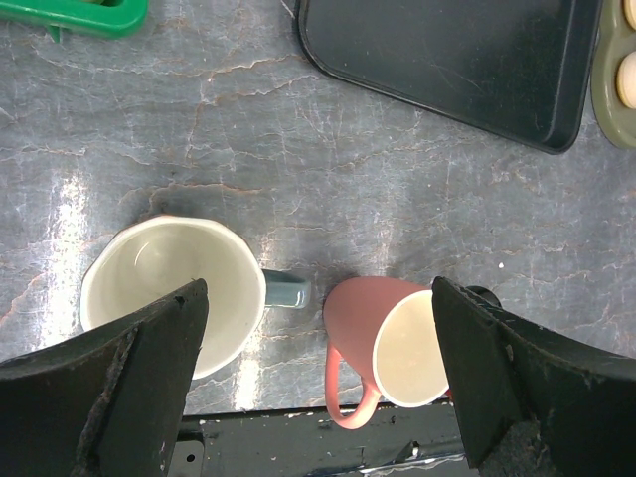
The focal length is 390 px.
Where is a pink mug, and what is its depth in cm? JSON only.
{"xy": [379, 317], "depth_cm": 25.6}
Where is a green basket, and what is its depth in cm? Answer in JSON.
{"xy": [111, 19], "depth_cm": 20.5}
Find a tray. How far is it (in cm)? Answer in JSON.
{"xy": [500, 67], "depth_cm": 40.5}
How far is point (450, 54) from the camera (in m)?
0.38
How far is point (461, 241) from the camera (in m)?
0.41
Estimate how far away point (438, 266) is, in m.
0.40
